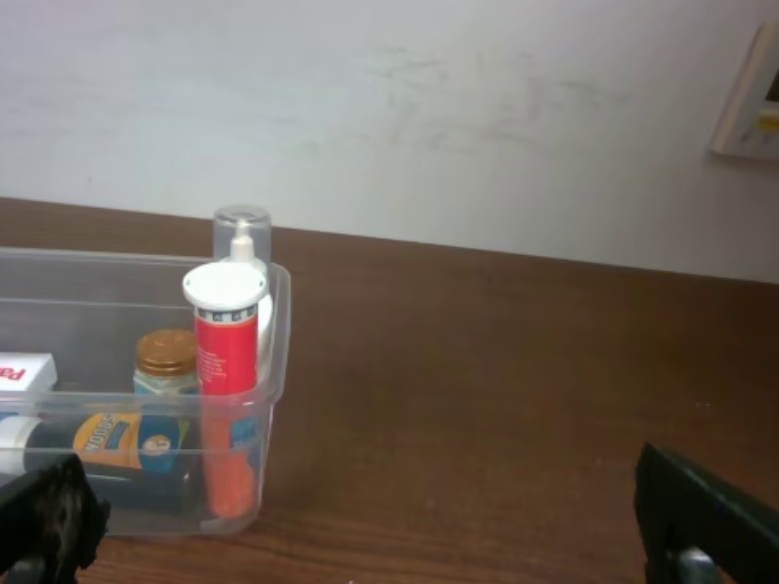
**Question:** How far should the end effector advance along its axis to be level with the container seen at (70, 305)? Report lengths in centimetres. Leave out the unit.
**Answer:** 22.4

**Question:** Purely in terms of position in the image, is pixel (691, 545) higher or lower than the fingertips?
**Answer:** lower

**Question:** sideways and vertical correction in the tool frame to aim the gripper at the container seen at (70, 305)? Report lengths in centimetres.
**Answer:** left by 17.2, down by 7.5

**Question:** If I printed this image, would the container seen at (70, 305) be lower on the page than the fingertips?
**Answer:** no

